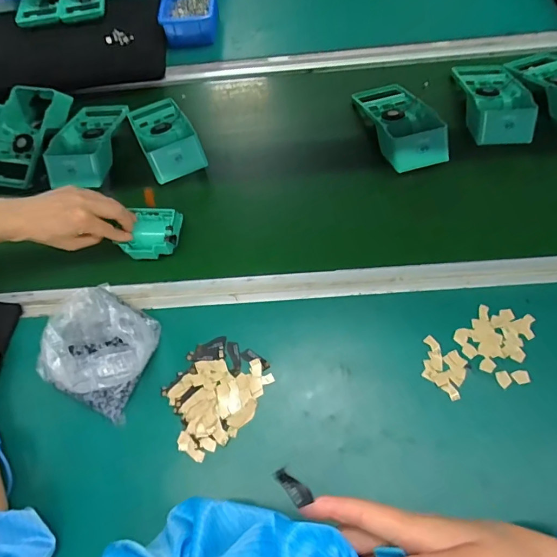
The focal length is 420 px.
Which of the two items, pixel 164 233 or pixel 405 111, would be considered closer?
pixel 164 233

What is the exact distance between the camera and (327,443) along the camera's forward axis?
0.429 m

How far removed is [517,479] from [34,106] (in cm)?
88.6

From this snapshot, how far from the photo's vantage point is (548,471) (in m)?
0.424

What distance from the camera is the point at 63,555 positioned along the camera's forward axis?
399mm

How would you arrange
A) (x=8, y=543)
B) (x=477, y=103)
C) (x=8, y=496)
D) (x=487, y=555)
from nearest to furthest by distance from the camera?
(x=487, y=555)
(x=8, y=543)
(x=8, y=496)
(x=477, y=103)

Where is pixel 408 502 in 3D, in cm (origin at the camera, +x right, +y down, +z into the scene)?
(12.6, 21.6, 40.0)

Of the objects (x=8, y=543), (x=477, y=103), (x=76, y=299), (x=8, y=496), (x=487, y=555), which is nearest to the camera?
(x=487, y=555)

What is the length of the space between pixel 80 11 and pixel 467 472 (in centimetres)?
96.9

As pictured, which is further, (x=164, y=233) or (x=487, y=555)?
(x=164, y=233)

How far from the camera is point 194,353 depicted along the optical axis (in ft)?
1.608

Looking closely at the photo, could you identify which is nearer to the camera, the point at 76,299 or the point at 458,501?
the point at 458,501

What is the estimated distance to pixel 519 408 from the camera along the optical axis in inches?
17.51

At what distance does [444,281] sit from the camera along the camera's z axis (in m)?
0.517

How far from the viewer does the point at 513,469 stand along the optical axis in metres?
0.420

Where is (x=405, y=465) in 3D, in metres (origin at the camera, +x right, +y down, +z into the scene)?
(0.126, 0.186, 0.412)

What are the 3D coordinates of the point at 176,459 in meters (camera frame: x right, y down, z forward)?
(-0.108, 0.192, 0.440)

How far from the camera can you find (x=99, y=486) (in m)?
0.430

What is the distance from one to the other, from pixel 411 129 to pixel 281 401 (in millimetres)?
425

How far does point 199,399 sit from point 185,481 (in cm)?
8.3

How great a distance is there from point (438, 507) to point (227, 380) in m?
0.245

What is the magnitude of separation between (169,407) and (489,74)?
682 mm

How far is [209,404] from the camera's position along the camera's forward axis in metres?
0.453
